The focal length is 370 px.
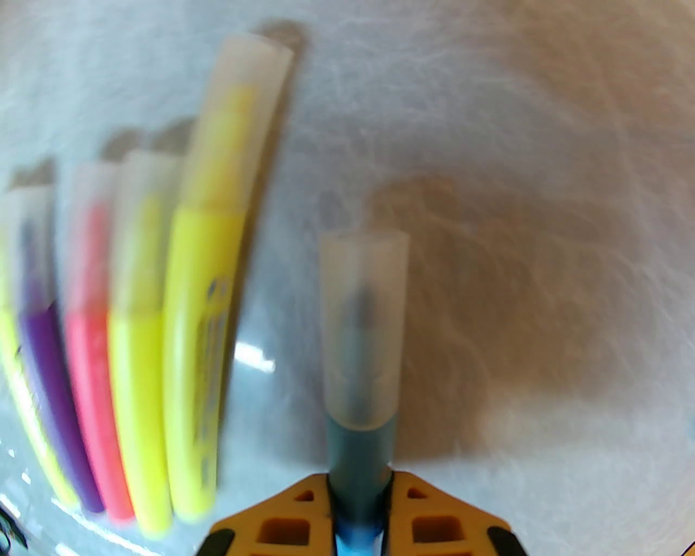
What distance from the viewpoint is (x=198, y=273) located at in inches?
2.74

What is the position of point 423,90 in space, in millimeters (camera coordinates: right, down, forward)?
(15, -44, 67)

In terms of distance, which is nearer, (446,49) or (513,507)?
(446,49)

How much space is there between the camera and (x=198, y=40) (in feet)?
0.202

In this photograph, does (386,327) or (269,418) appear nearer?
(386,327)

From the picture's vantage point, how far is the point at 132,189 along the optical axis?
7.1cm

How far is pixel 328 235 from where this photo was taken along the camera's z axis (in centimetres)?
7.4

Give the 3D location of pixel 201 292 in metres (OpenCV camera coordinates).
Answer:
(-0.031, -0.001, 0.071)

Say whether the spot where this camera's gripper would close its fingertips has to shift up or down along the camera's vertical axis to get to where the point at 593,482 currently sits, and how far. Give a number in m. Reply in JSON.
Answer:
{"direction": "down", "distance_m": 0.025}

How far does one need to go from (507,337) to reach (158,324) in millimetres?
83

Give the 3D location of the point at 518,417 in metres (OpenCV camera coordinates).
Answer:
(0.048, 0.034, 0.093)

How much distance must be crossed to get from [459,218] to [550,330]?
0.039 metres

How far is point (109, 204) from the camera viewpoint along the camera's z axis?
7.2 centimetres

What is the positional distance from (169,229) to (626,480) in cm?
19.3

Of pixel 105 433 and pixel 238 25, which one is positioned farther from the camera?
pixel 105 433

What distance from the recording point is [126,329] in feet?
0.235

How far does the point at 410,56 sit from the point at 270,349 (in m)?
0.075

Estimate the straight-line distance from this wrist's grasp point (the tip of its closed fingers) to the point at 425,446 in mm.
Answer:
21

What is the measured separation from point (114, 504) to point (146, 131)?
0.124m

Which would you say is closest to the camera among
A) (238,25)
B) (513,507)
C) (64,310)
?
(238,25)

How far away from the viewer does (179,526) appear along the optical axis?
0.115 metres

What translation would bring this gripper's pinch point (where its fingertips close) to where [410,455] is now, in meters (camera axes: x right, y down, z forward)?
(0.015, -0.004, 0.007)

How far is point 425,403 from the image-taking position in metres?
0.091

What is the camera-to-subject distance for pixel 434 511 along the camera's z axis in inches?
2.69

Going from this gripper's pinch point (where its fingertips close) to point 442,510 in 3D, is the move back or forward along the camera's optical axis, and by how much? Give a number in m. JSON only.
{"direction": "back", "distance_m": 0.021}

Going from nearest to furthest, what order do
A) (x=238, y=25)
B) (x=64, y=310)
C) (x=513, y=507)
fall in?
(x=238, y=25) < (x=64, y=310) < (x=513, y=507)

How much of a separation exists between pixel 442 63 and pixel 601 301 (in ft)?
0.239
